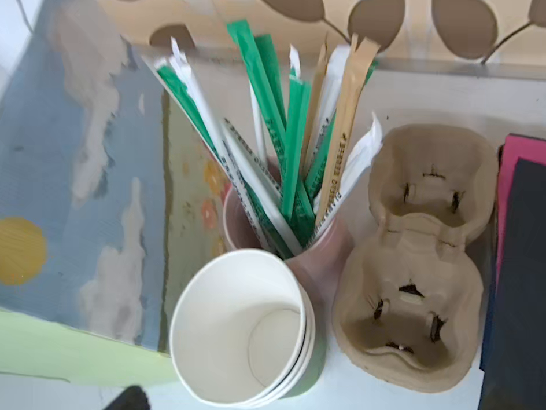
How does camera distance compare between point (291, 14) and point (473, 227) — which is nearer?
point (473, 227)

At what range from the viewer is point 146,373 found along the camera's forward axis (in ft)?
1.14

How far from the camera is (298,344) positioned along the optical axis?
0.24 metres

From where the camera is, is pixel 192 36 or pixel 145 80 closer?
pixel 145 80

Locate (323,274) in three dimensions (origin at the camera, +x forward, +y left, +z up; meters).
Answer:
(0.330, -0.045, -0.054)

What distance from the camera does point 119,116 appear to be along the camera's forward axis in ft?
0.92

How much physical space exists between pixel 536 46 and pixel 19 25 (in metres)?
0.50

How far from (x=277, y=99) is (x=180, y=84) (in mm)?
67

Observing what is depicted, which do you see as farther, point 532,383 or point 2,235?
point 532,383

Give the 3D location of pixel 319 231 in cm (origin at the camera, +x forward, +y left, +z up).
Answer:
(28.6, -3.6, -1.7)

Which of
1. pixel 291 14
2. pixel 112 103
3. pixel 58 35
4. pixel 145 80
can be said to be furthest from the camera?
pixel 291 14

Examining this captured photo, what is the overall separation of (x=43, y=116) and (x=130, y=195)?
75 mm

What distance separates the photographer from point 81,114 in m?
0.25

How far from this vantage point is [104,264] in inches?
9.84

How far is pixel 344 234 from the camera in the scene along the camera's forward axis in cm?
32.2

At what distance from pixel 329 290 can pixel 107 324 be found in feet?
0.63

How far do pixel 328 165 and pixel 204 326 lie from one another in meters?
0.14

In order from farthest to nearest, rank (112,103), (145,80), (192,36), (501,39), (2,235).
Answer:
(192,36) → (501,39) → (145,80) → (112,103) → (2,235)

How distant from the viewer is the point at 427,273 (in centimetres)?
30.4

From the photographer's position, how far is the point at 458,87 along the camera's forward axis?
1.446 ft

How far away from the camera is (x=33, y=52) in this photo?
0.22 meters

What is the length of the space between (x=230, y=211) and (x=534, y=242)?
24.1 cm

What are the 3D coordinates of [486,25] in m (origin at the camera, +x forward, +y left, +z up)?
(0.411, -0.245, 0.192)
